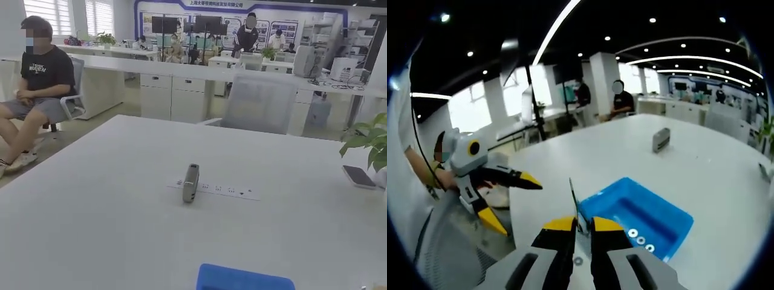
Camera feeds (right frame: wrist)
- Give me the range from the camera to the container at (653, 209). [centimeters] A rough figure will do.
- around 19 centimeters
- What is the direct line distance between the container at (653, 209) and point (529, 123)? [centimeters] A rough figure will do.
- around 78 centimeters
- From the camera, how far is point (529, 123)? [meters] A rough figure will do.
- around 0.75 meters
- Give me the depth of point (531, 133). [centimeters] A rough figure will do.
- around 202 centimeters
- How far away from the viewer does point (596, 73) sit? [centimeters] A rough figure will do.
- around 354 centimeters
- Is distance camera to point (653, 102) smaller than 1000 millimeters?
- no
